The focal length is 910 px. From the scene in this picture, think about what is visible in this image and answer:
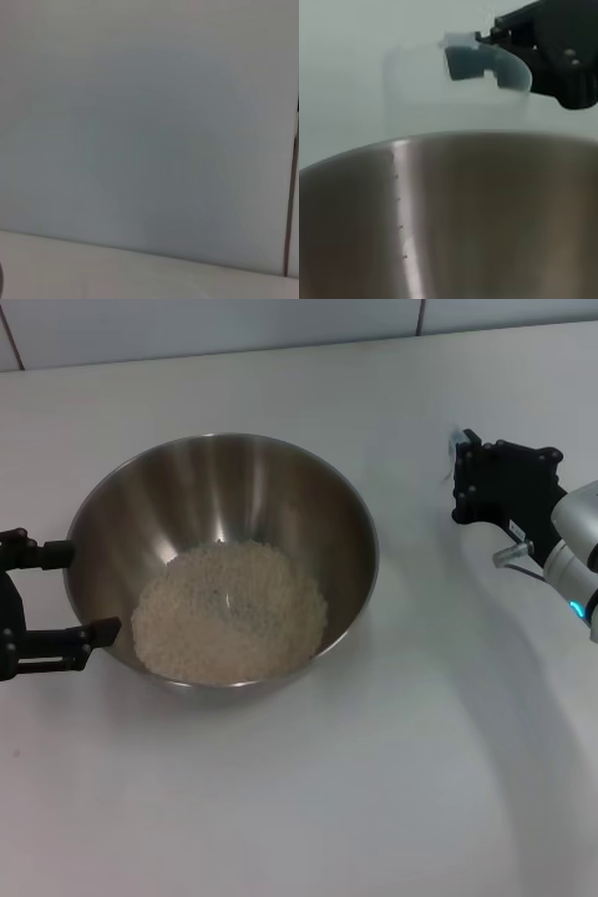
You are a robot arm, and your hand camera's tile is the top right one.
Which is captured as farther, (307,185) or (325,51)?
(325,51)

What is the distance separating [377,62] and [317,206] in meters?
0.274

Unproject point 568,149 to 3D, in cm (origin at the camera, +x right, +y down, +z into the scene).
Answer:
(4.9, 0.0, 38.1)

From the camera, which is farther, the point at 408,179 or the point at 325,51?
the point at 325,51

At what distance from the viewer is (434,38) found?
652 millimetres

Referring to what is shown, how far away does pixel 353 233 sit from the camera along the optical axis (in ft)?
1.221

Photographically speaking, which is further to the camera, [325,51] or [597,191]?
[325,51]

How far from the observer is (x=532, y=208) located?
1.272 ft

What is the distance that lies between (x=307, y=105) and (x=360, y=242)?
0.215 meters

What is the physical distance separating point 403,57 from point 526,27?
18.3 cm

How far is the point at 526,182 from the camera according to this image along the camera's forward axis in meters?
0.386

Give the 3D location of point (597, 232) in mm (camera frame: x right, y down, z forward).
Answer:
(60, 34, 381)

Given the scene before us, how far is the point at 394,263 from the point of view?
0.383m

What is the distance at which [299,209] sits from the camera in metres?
0.356

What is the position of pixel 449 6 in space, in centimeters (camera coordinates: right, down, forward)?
(0.1, -11.0, 69.8)

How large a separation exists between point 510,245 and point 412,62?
0.256 meters

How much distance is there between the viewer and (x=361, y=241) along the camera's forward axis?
37.5 cm

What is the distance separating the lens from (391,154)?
378 mm

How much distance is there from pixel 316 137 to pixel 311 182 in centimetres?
18.6

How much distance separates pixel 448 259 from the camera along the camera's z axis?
39.1 cm

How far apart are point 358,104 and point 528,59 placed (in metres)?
0.155
